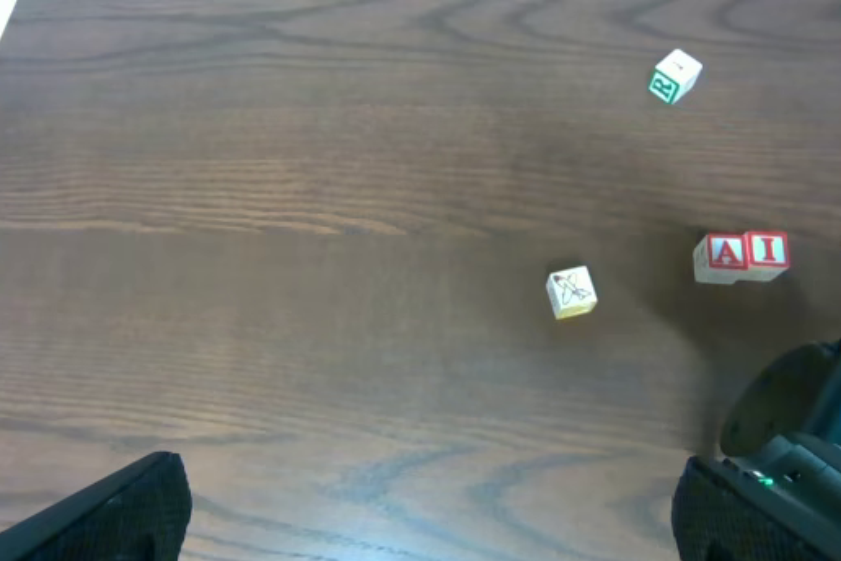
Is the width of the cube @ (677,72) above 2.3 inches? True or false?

false

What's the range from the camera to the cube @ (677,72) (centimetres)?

about 47 centimetres

